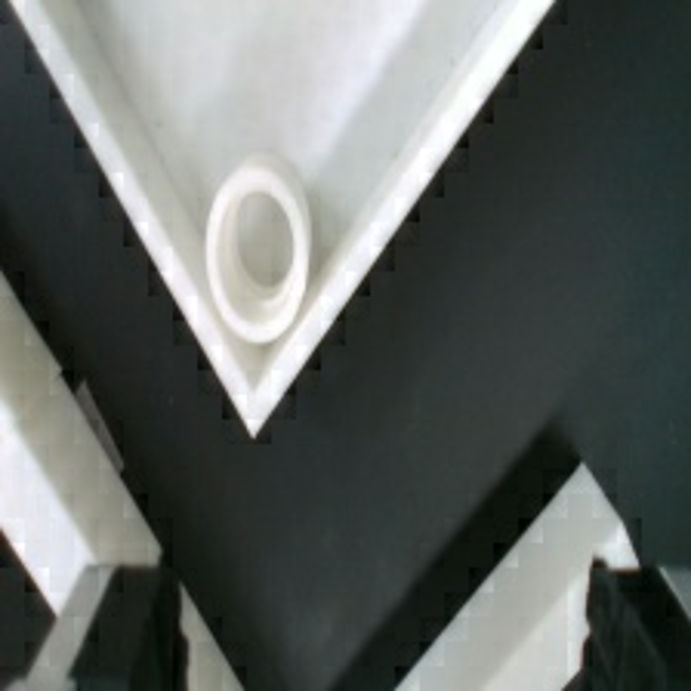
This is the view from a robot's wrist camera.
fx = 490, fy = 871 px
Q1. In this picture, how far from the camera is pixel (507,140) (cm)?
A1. 18.0 cm

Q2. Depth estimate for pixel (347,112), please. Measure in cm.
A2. 17.3 cm

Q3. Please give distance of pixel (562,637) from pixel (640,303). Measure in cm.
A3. 7.9 cm

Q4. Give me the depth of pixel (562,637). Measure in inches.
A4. 7.3 in

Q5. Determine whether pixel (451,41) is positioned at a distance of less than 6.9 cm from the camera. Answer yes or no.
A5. no

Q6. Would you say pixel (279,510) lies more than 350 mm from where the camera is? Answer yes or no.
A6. no

